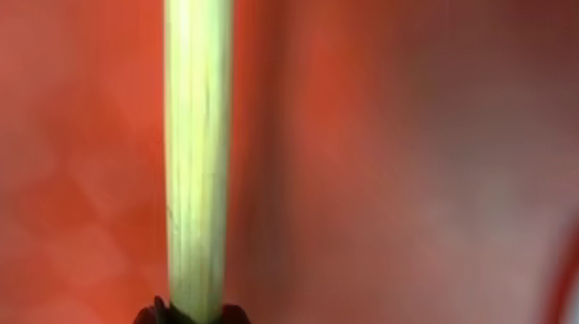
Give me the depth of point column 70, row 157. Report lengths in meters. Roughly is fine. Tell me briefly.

Measured from the camera, point column 70, row 157 is 0.09 meters away.

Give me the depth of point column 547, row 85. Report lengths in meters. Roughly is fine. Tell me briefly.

Measured from the camera, point column 547, row 85 is 0.10 meters away.

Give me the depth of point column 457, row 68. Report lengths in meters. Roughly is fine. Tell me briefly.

Measured from the camera, point column 457, row 68 is 0.10 meters away.

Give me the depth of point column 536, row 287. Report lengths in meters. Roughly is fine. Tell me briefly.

Measured from the camera, point column 536, row 287 is 0.13 meters away.

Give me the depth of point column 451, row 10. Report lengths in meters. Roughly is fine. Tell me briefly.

Measured from the camera, point column 451, row 10 is 0.09 meters away.

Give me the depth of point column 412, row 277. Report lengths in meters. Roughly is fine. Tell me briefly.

Measured from the camera, point column 412, row 277 is 0.12 meters away.

